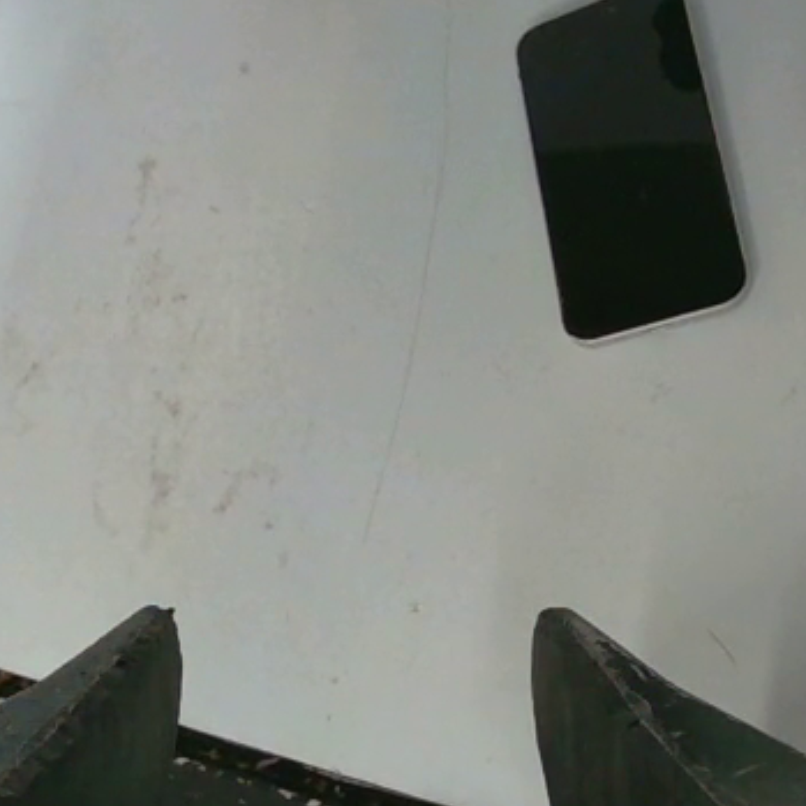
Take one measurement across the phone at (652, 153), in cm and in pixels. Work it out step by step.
Real size ~ 6.9 cm
Endpoints: (540, 178), (716, 140)
Apparent size = sqrt((716 - 540)**2 + (178 - 140)**2) = 180 px
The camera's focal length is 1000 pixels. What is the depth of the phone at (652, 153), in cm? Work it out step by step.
Distance = focal length * real size / apparent size = 1000 * 6.9 / 180 = 38.3 cm
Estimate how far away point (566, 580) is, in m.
0.377
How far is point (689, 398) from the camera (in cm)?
37.0
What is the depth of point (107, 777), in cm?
10.7
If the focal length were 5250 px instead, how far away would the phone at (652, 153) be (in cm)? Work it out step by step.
Distance = focal length * real size / apparent size = 5250 * 6.9 / 180 = 201.2 cm
